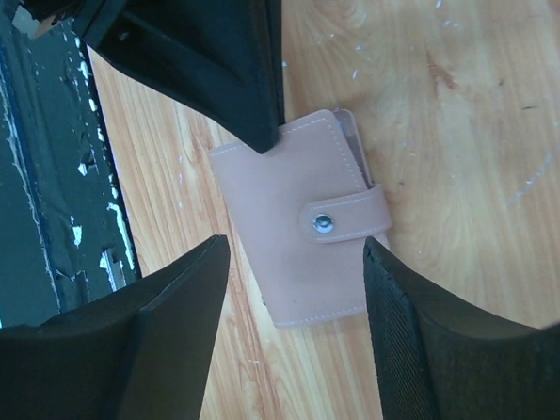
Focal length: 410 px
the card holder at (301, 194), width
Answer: roughly 7.4 cm
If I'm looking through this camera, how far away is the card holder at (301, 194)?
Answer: roughly 18.7 cm
